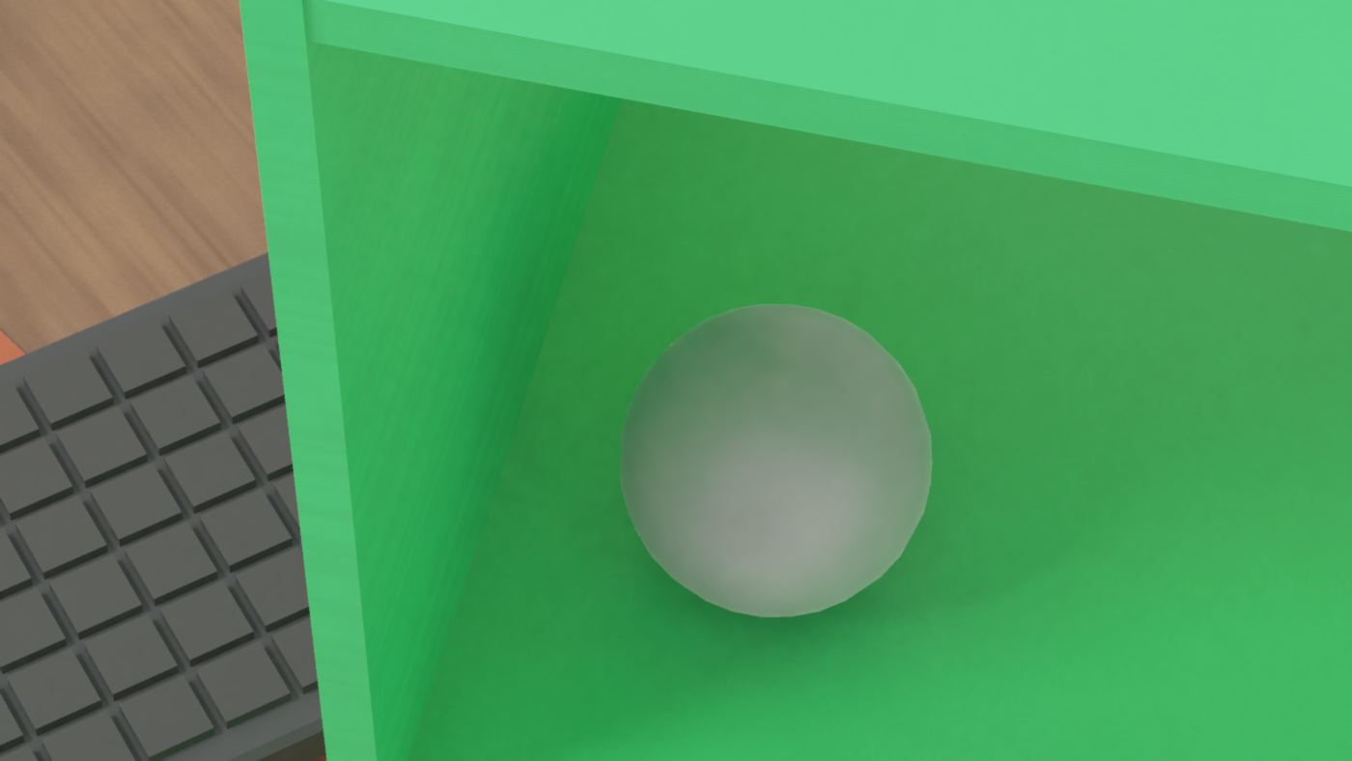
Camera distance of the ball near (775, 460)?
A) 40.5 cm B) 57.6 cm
B) 57.6 cm

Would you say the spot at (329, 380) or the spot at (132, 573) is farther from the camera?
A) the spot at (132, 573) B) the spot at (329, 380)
A) the spot at (132, 573)

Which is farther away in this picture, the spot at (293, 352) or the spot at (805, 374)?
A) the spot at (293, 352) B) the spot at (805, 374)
B) the spot at (805, 374)

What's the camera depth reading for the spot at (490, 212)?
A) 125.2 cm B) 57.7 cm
B) 57.7 cm

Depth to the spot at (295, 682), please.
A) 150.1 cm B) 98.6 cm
B) 98.6 cm

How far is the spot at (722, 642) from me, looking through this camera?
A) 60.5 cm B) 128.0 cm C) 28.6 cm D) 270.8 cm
A) 60.5 cm

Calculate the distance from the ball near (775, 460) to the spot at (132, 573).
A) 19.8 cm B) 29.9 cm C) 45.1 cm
C) 45.1 cm

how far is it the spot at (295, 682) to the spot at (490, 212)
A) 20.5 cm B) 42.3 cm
B) 42.3 cm

